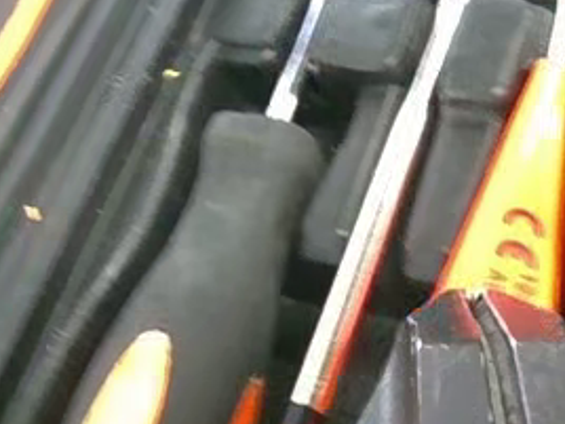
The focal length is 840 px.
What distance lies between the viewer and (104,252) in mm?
129

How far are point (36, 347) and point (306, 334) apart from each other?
0.125ft

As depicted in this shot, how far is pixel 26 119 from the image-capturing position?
0.140m

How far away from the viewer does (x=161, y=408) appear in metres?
0.110

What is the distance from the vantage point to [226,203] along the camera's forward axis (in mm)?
127

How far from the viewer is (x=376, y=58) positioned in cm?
13.4

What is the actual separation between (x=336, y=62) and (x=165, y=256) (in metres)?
0.042

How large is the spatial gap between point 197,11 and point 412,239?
0.057 meters

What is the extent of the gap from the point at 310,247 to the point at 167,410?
32 mm

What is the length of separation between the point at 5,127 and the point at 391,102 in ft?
0.199

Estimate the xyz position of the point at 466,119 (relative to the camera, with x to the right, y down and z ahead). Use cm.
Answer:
(2.8, -1.4, 12.6)

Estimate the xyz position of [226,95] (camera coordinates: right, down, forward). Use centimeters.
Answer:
(-0.9, -1.9, 14.4)

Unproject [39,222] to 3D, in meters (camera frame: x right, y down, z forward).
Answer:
(-0.035, 0.002, 0.129)

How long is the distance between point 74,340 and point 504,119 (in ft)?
0.232

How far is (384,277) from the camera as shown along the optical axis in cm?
12.1

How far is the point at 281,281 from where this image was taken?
0.124 m

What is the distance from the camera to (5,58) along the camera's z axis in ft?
0.502

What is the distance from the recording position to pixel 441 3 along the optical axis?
13.9cm
